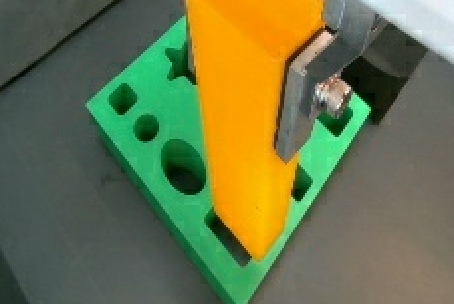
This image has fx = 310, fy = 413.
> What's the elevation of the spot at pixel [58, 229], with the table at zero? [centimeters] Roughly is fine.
0
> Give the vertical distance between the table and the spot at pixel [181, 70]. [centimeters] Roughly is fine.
2
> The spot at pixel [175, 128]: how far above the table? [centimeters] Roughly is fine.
5
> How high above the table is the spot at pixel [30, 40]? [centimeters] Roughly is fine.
2
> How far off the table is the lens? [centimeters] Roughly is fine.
34
